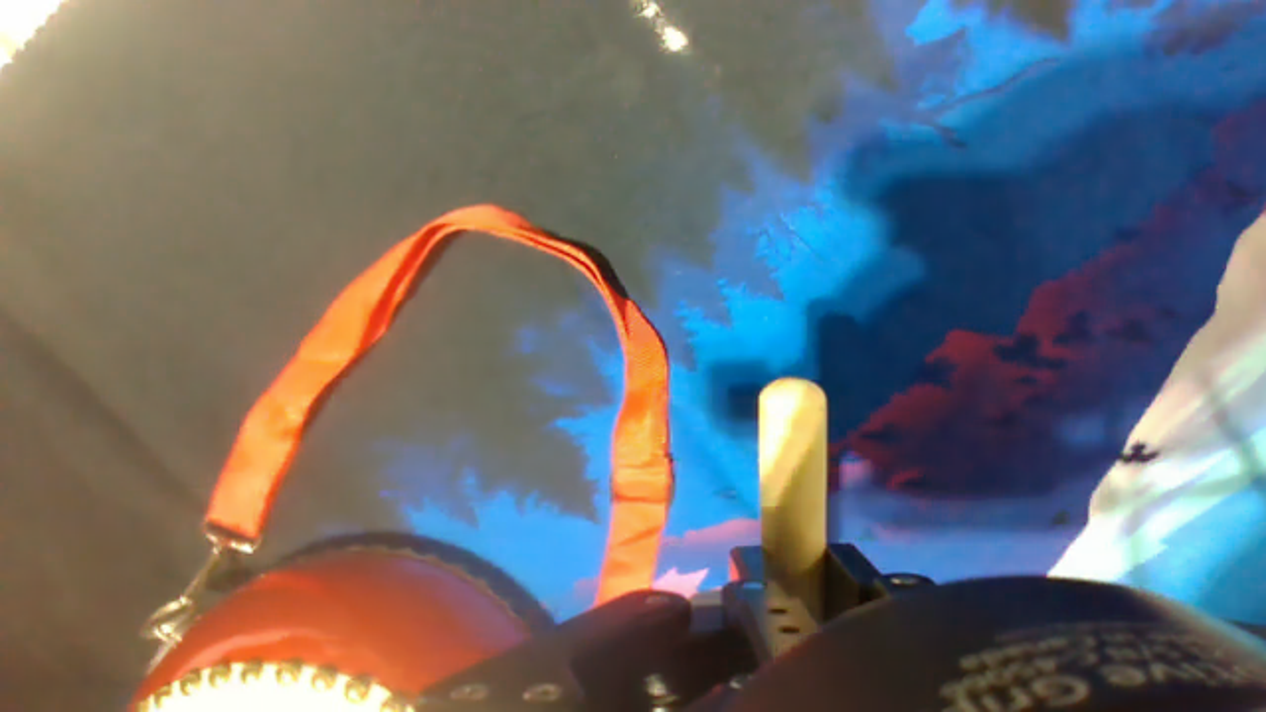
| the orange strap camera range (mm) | 414 |
